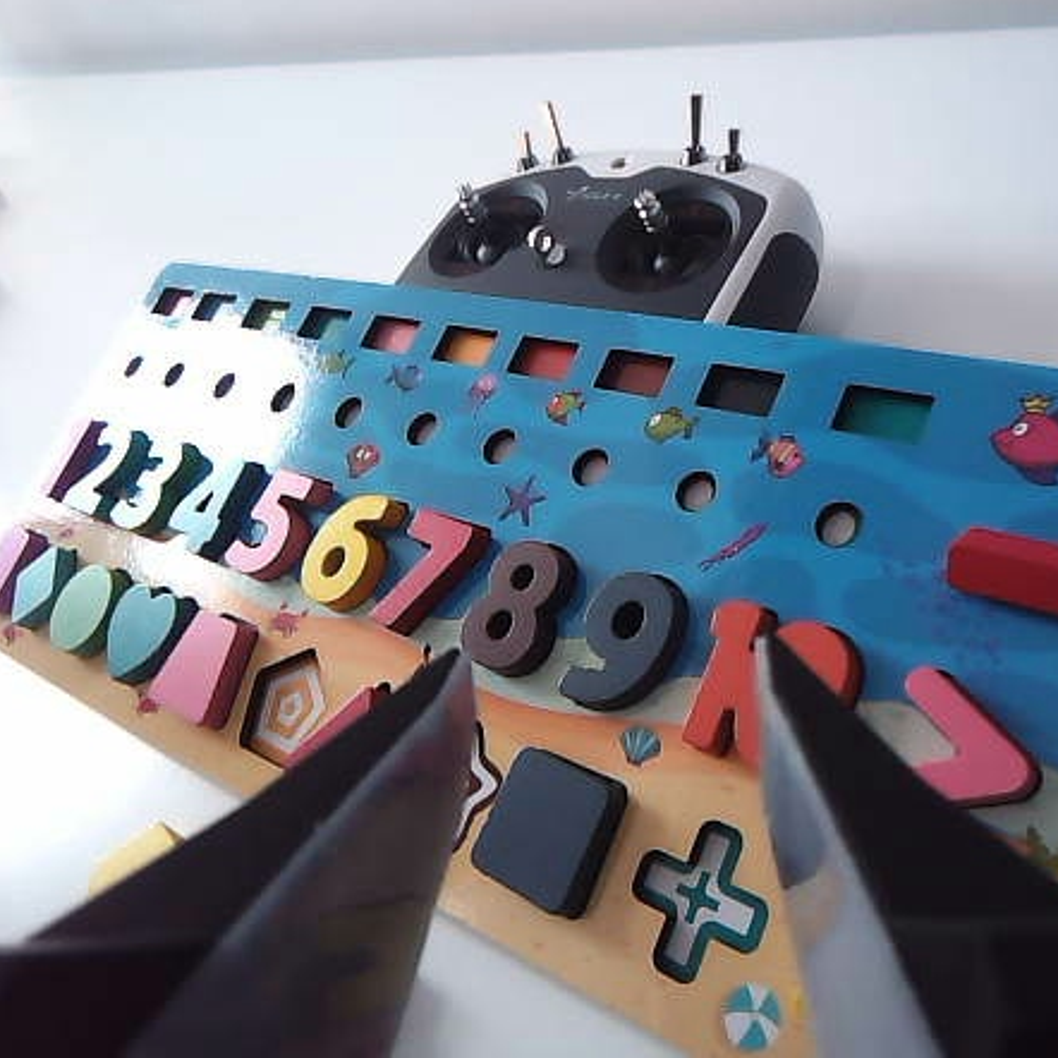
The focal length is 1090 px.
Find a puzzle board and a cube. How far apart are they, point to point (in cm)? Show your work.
Puzzle board: pixel (903, 508), depth ≈ 27.5 cm
Cube: pixel (549, 829), depth ≈ 27.7 cm
Gap across the image ≈ 12.1 cm
Depth gap = 27.7 - 27.5 = 0.2 cm
Straight-line distance = sqrt(gap across the image^2 + depth gap^2) = sqrt(12.1^2 + 0.2^2) = 12.1 cm
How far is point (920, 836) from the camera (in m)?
0.08
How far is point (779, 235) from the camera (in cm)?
37.3
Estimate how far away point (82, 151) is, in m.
0.76
